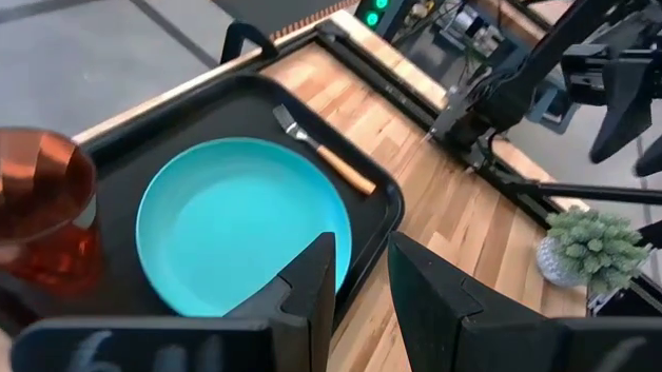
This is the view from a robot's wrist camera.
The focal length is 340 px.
**Question:** Please give distance of the spot at (42,26) from the spot at (85,50). (Unit: cm) Just the number.
**Answer:** 19.4

**Question:** Tell me the distance from the viewpoint to the fork. (Unit: cm) Just the number.
**Answer:** 55.5

